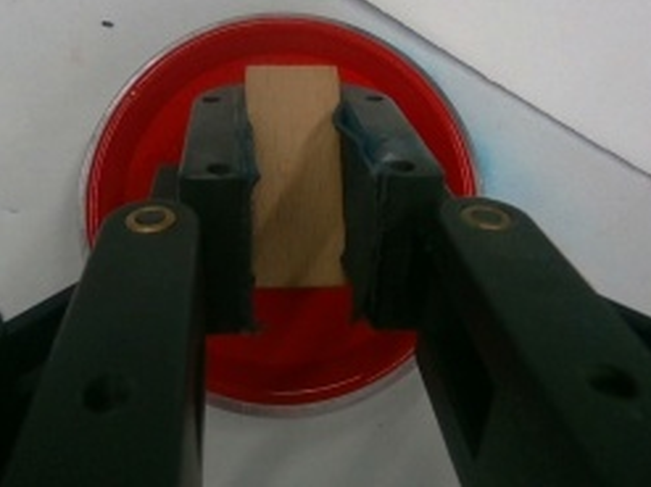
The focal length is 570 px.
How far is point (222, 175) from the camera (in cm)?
8.0
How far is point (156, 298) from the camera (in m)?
0.06
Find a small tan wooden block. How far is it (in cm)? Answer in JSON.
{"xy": [291, 90], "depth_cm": 9.7}
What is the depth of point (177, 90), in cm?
11.7
